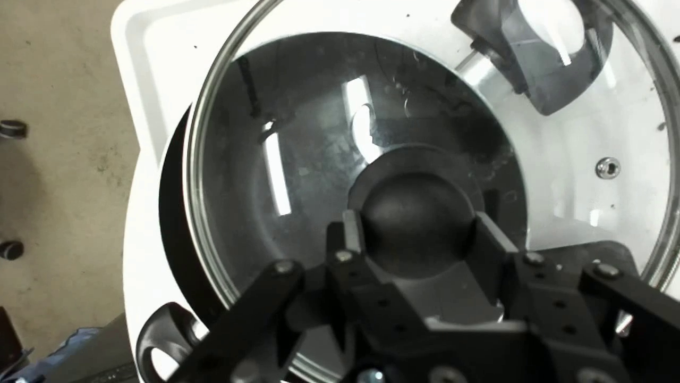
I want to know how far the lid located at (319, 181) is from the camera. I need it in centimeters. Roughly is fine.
22 cm.
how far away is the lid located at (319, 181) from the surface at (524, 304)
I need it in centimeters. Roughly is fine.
14 cm.
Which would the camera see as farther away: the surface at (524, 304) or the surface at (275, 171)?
The surface at (275, 171).
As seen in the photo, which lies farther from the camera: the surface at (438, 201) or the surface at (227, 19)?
The surface at (227, 19).
